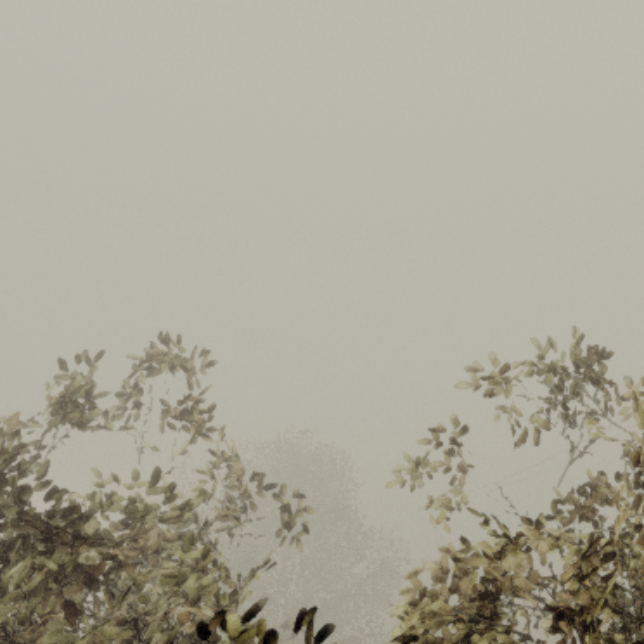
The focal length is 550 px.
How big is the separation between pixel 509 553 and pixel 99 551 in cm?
344

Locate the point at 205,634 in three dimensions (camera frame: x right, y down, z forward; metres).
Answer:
(-0.31, 0.88, 1.70)

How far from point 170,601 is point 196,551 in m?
1.12

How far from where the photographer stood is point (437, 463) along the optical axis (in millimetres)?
4322

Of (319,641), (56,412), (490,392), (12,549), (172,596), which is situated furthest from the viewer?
(56,412)

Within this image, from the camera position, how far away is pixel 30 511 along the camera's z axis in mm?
4590

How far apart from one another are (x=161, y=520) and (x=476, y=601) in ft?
9.20

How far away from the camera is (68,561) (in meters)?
3.99

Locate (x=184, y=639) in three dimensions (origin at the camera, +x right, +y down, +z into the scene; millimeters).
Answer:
(-1065, 2603, 4988)

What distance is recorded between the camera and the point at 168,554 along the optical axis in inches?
238

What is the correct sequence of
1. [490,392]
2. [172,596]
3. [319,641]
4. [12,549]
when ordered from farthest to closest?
[172,596] > [12,549] > [490,392] > [319,641]

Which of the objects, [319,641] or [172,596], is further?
[172,596]

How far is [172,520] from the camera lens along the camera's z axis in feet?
16.3

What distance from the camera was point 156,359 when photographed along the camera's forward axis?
6.55 m

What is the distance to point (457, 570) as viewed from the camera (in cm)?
369

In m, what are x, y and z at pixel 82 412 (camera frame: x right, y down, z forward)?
(-2.22, 0.86, 5.79)

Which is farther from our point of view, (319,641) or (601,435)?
(601,435)

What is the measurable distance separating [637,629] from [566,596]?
995 millimetres

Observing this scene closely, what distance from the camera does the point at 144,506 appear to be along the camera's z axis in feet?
16.9

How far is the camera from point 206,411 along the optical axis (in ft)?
19.2

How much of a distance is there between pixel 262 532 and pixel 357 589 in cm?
584

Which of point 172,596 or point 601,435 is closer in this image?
point 601,435

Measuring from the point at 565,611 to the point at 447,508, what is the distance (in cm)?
151
